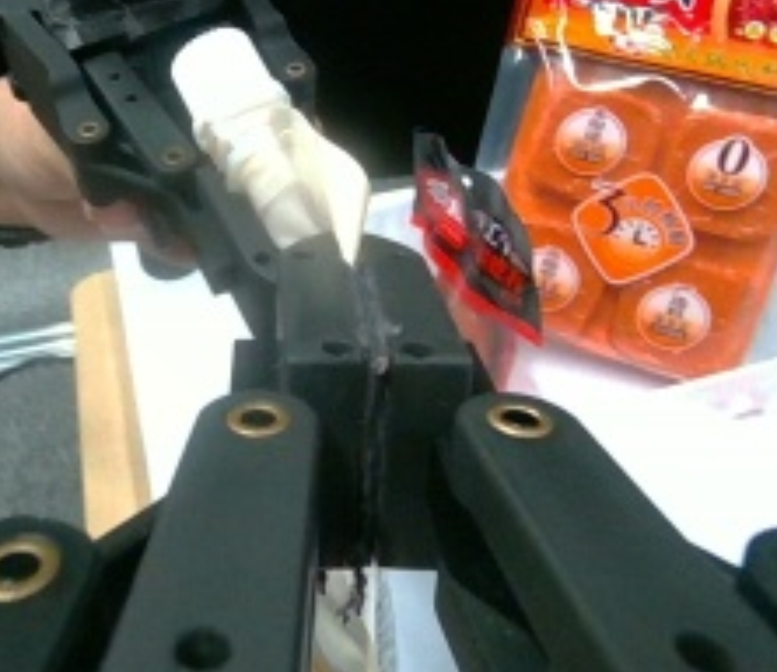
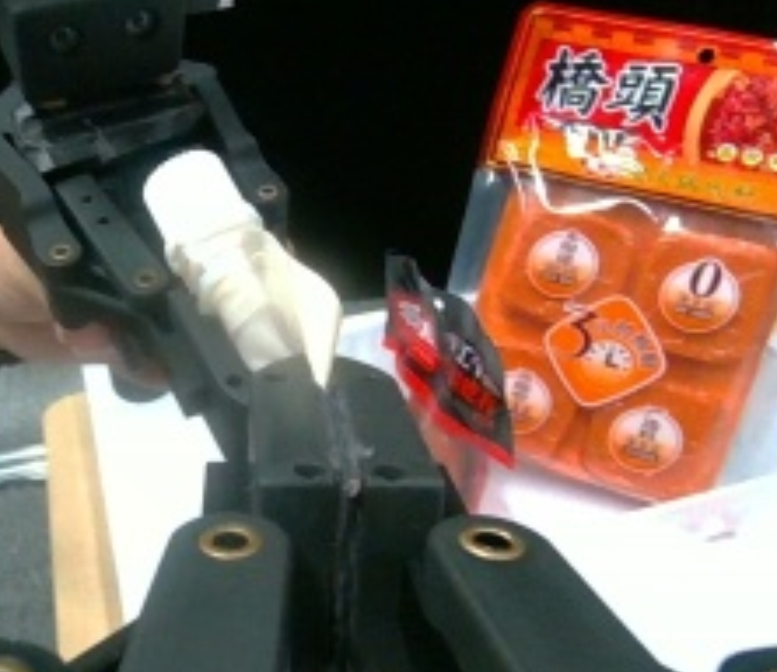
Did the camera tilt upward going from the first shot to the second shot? Yes.
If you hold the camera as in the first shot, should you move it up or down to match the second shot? Up.
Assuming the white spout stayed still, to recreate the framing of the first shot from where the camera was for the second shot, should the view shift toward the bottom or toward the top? Toward the bottom.
